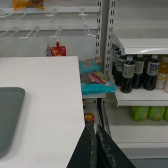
### Which is farther out, the spot at (103, 72) or the spot at (15, 21)?
spot at (103, 72)

### How far do you reckon the spot at (134, 102) is from the spot at (102, 104)? Give it in cm. No need to be exact.
40

### i need the depth for the spot at (102, 104)
Give it in cm. No need to be exact.
149

### Estimate the real-world distance between the spot at (15, 21) and the spot at (103, 72). Give it in cm. No need to be exact.
64

